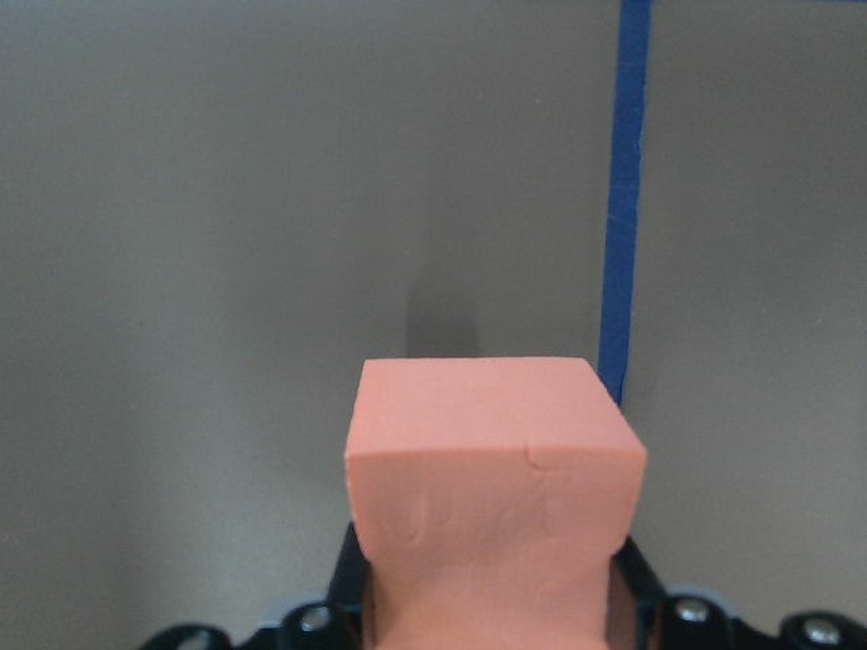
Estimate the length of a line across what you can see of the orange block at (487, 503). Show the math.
Physical size ≈ 5.6 cm
Opposite edges: (351, 503), (634, 503)
Size in pixels = 634 - 351 = 283 px
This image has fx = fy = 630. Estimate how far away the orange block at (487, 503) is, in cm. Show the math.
Distance from the camera = focal length × physical size / size in pixels = 630 × 5.6 / 283 = 12.5 cm
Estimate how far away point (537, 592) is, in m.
0.129
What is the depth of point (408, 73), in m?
0.194
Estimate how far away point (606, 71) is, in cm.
19.4
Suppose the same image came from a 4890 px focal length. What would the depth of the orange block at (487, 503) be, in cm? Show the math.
Distance from the camera = focal length × physical size / size in pixels = 4890 × 5.6 / 283 = 96.8 cm
